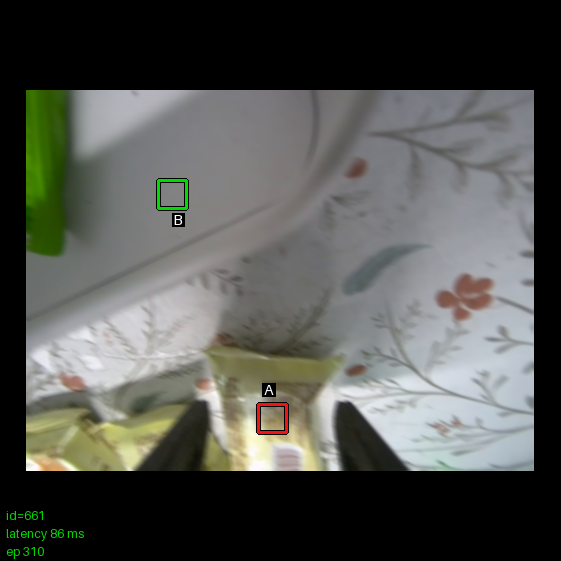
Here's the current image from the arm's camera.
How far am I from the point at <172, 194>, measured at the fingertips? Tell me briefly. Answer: Distance from the fingertips to the point at <172, 194>: 8.8 centimetres.
